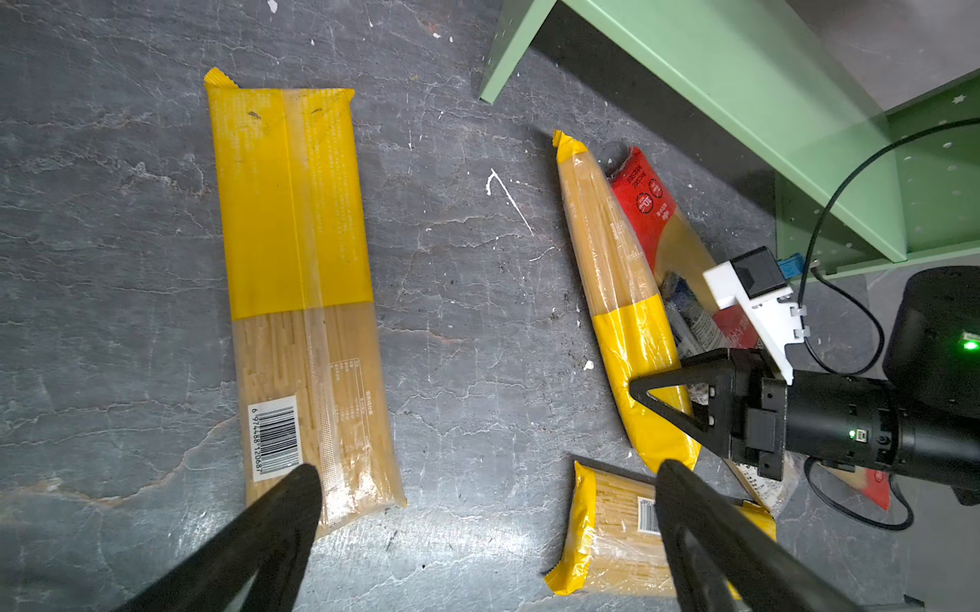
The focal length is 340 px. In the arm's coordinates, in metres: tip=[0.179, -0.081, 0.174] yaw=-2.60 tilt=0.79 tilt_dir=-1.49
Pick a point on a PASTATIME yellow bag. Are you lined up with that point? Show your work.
PASTATIME yellow bag: at (304, 328)
Going straight down, the gripper lands at: (391, 421)
Gap right in the picture ~ -0.057 m
Gap up in the picture ~ 0.055 m
Picture right, in the arm's axes = (cos(yaw), sin(yaw)) = (cos(-2.60), sin(-2.60)) = (-0.857, -0.516)
Picture up, in the arm's axes = (-sin(yaw), cos(yaw)) = (0.516, -0.857)
Move = gap right * picture right + gap up * picture up = -0.057 * (-0.857, -0.516) + 0.055 * (0.516, -0.857) = (0.077, -0.018) m
Target = tip + move = (0.179, -0.081) + (0.077, -0.018) = (0.256, -0.099) m
Distance to move = sqrt(0.077**2 + (-0.018)**2) = 0.079 m
Lined up (within 0.02 m)? 0.079 >= 0.02, so no
